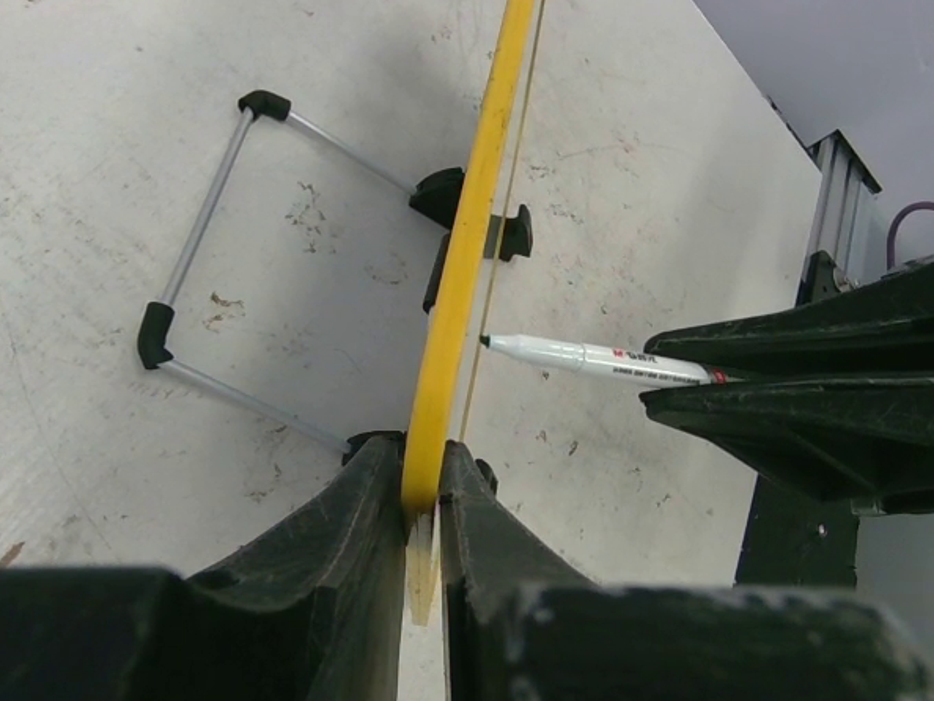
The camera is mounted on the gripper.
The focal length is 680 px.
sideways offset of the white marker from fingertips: right: 7 cm
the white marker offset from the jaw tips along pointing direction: 5 cm
